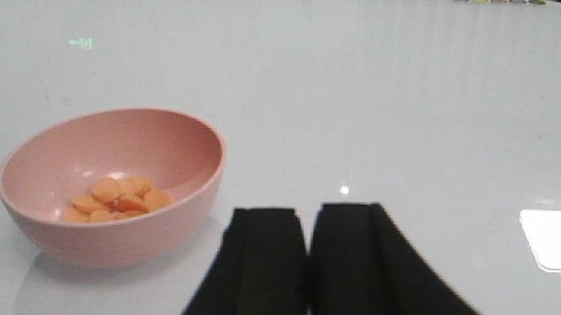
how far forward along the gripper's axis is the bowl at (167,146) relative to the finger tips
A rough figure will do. ~281 mm
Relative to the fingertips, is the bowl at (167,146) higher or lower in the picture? higher
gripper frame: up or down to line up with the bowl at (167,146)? down
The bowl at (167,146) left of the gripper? yes
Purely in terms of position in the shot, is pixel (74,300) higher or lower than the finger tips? lower
